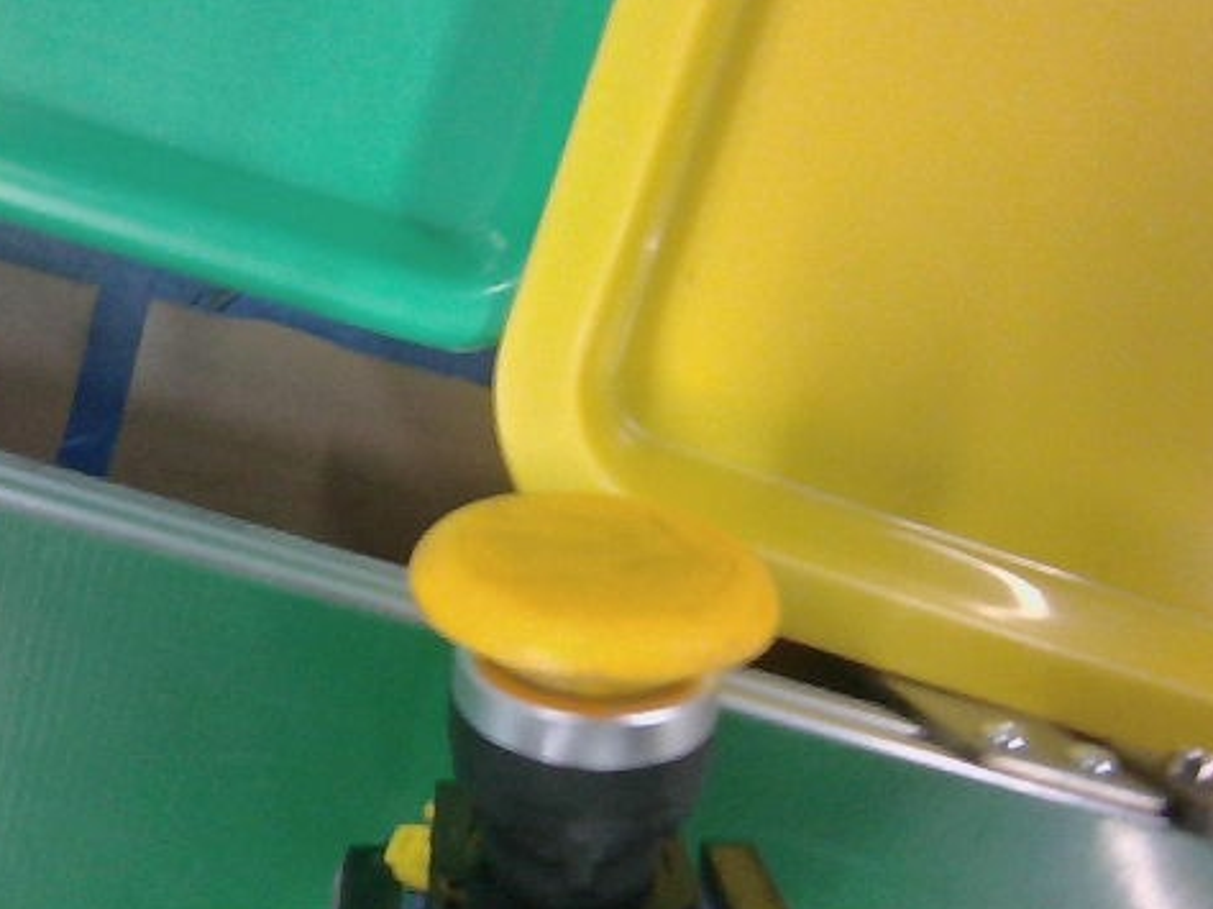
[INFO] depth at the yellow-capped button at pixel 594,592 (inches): 5.1
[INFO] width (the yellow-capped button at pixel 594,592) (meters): 0.041
